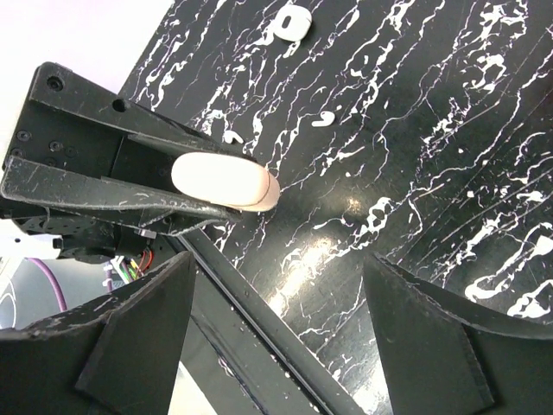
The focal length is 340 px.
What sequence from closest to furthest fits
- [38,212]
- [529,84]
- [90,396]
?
[90,396], [38,212], [529,84]

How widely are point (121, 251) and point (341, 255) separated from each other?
1.057ft

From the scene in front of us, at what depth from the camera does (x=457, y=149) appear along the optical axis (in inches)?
14.44

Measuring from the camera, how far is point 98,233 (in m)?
0.436

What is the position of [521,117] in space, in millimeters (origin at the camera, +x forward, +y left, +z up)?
(343, -248, 96)

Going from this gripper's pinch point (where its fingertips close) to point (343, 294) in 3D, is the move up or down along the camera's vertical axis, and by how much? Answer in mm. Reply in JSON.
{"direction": "down", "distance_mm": 80}

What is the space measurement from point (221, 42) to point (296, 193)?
0.956 feet

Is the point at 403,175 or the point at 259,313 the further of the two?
the point at 259,313

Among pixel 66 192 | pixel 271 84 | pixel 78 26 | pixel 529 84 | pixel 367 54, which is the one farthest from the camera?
pixel 78 26

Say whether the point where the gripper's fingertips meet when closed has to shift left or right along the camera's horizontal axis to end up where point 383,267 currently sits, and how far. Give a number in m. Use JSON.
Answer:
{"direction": "right", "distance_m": 0.038}

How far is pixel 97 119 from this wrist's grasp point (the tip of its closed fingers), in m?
0.123

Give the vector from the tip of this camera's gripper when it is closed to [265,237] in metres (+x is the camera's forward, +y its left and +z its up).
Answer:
(0.312, 0.018, -0.016)

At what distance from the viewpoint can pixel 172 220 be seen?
22.8 cm

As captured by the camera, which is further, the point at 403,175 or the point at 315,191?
the point at 315,191

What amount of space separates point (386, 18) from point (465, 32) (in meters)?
0.096

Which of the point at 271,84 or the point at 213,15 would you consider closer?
the point at 271,84

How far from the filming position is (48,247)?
40.8 centimetres

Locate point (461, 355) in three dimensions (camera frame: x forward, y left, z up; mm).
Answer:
(66, -36, -28)

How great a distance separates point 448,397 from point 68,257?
479 mm

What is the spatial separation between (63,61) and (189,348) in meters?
0.537

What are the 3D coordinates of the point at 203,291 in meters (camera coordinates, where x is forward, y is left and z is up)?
(0.494, 0.112, -0.118)

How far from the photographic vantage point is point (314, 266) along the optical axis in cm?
42.4

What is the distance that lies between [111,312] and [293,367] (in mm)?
386

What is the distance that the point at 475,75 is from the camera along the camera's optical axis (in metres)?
0.368

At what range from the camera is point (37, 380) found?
2.18 inches

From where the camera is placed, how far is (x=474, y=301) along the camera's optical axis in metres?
0.341

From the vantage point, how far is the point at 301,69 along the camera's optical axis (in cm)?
47.0
